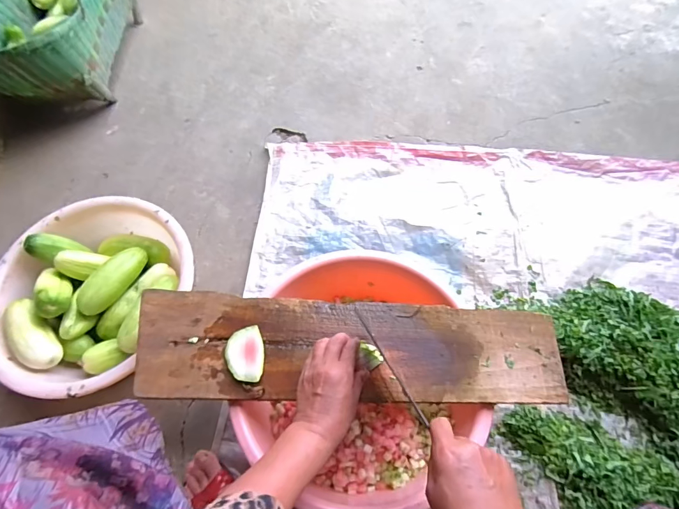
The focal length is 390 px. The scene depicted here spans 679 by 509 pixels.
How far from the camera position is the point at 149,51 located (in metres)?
1.178

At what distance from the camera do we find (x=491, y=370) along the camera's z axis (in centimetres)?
55.6

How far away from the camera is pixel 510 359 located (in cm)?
56.1

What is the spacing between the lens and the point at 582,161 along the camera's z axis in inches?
35.96

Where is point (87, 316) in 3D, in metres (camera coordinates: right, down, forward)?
(-0.470, 0.116, 0.720)

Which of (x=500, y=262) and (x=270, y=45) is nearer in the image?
(x=500, y=262)

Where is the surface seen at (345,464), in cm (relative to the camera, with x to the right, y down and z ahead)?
(0.9, 29.9, 55.1)

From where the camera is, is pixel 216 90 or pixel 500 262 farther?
pixel 216 90

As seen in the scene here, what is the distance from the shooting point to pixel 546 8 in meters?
1.177

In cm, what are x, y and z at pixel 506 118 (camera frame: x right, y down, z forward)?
(42.7, -34.9, 98.8)

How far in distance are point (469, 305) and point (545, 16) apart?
3.221 feet

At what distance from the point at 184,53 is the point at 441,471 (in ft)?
4.117

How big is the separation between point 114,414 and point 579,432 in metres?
0.707

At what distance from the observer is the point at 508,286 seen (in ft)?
2.552

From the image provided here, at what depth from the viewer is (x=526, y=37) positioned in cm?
115.2

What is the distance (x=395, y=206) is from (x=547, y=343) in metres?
0.424

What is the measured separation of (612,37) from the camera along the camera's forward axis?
1136 mm

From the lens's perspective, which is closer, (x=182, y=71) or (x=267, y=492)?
(x=267, y=492)

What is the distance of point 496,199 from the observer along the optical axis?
87.0 centimetres

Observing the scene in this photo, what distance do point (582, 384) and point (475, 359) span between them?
0.894 feet

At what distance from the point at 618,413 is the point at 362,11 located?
1.279 metres

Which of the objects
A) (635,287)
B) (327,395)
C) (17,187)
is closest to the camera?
(327,395)

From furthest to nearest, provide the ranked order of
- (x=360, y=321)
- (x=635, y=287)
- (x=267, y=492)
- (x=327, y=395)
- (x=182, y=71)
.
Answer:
(x=182, y=71), (x=635, y=287), (x=360, y=321), (x=327, y=395), (x=267, y=492)
